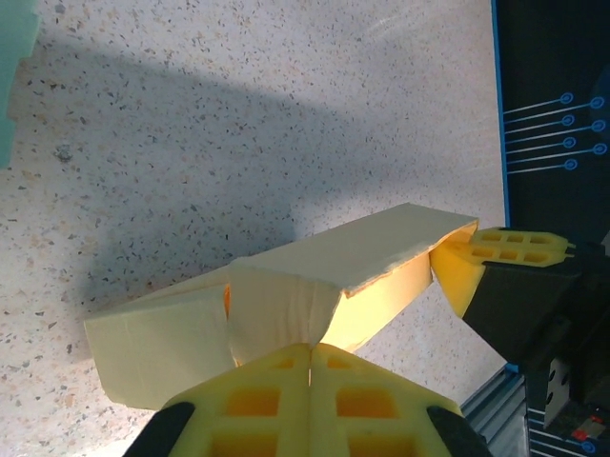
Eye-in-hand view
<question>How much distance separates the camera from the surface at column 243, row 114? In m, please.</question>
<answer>0.256 meters</answer>
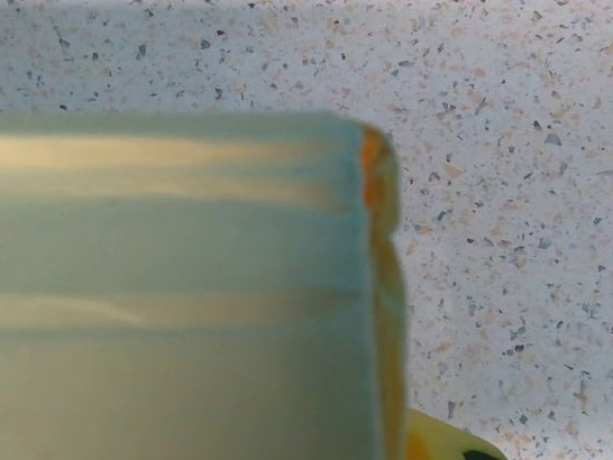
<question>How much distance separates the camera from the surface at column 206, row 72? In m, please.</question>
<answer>0.142 meters</answer>
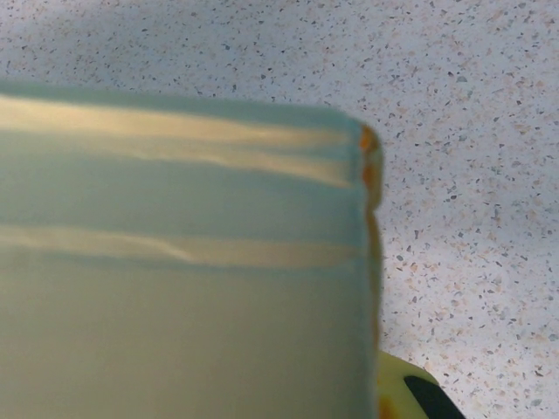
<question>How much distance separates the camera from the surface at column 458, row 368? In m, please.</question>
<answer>0.166 meters</answer>
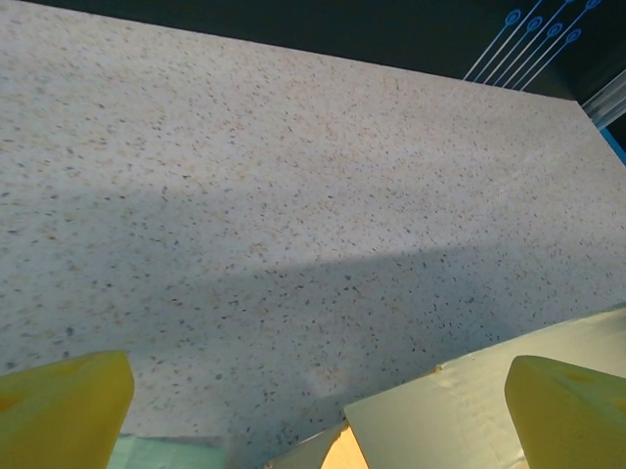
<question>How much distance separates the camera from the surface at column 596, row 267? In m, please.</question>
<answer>0.389 meters</answer>
